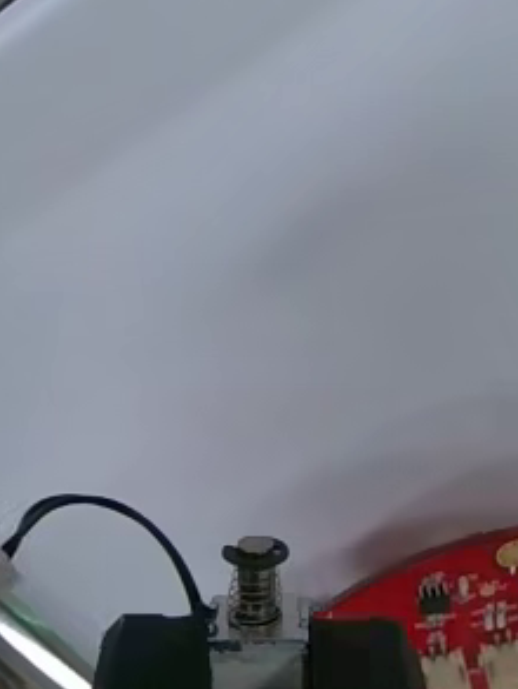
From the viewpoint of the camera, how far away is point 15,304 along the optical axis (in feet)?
0.455

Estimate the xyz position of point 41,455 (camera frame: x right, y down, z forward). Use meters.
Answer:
(-0.035, 0.017, 0.152)

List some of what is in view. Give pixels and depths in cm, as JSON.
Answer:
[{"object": "thin black lead", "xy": [156, 532], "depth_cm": 16.1}]

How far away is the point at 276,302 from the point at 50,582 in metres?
0.065

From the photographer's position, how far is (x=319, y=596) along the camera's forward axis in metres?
0.170

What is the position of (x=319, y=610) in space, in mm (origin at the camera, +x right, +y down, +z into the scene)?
(11, 46, 171)

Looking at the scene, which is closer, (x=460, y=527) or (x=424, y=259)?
(x=424, y=259)

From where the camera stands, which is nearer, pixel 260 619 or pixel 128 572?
pixel 260 619

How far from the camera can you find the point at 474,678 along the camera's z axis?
6.33 inches

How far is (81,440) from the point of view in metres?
0.151

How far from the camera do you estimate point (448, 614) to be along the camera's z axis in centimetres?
15.5

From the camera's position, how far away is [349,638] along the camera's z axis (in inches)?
4.14

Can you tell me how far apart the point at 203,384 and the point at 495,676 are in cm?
6.8

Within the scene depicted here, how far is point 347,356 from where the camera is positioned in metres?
0.146

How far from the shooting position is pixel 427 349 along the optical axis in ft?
0.480

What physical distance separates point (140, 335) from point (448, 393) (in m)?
0.050

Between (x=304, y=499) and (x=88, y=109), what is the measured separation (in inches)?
2.92

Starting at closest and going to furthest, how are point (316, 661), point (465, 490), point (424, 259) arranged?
point (316, 661) → point (424, 259) → point (465, 490)
